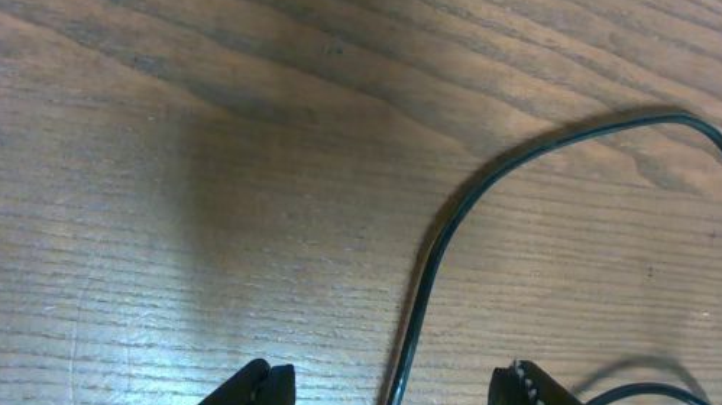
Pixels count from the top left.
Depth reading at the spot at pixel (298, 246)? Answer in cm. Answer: The depth is 16.1 centimeters.
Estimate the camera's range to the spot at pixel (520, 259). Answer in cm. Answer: Estimated at 18.0 centimeters.
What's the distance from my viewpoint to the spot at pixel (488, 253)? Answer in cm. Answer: 17.7 centimeters.
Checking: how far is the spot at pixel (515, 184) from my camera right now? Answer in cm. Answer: 17.9 centimeters.
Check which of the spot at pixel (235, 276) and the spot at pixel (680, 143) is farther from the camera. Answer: The spot at pixel (680, 143) is the more distant one.
